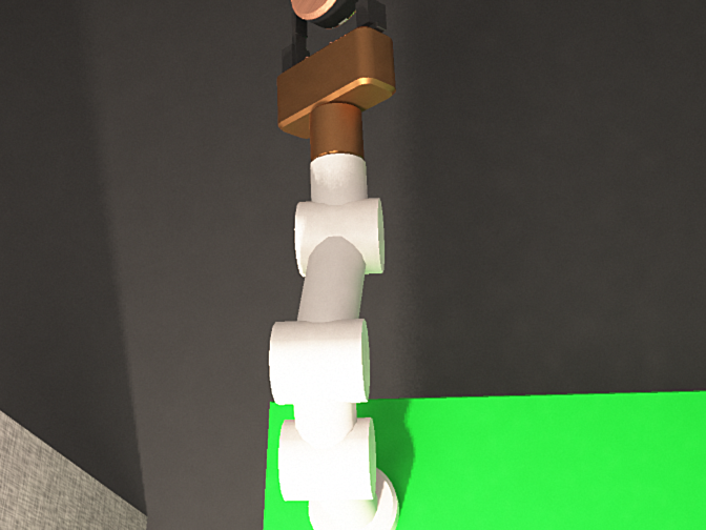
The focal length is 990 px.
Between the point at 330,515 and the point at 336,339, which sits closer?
the point at 336,339

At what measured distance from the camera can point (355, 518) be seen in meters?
0.92

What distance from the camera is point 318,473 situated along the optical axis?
78.8 cm

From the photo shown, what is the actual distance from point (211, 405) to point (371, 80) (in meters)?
0.96

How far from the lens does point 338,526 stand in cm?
95.1

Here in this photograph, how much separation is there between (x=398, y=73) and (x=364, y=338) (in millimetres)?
1267

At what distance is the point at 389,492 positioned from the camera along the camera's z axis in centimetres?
96.7

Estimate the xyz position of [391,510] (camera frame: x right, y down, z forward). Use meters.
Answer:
(0.037, 0.237, 0.959)

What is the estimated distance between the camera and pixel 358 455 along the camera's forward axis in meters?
0.79

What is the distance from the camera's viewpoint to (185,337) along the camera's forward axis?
5.815 ft

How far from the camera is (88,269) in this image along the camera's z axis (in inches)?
73.12

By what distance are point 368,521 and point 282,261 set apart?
36.14 inches

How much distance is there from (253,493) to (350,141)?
90.1 cm

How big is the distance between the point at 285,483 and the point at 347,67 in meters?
0.36

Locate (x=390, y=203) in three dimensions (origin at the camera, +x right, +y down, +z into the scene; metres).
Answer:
(0.069, -0.114, 1.845)

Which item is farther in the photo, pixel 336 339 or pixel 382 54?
pixel 382 54

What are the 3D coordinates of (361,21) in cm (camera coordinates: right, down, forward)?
(0.8, -22.1, 90.0)

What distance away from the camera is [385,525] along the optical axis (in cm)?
95.3

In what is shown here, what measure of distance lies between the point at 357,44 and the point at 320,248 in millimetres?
188

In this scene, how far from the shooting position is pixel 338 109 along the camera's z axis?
89.7 centimetres
